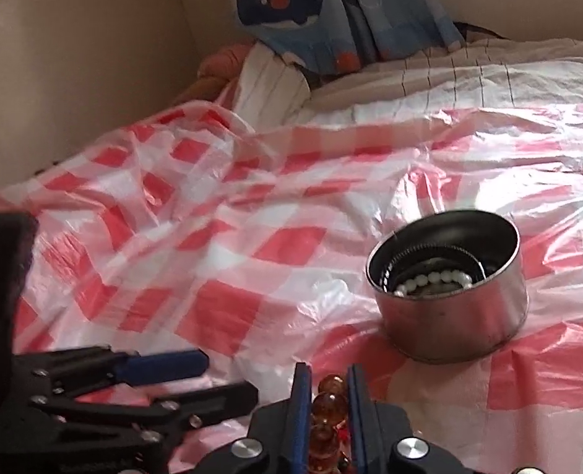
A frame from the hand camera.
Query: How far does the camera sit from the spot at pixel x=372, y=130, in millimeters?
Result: 516 millimeters.
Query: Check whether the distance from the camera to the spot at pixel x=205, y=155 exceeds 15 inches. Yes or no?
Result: Yes.
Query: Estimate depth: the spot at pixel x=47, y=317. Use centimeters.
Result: 34.5 centimeters.
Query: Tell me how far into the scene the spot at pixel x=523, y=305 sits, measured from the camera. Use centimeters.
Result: 18.1 centimeters.
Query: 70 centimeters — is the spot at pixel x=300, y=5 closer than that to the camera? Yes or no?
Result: No.
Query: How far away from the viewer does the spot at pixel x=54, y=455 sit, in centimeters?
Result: 9.4 centimeters.
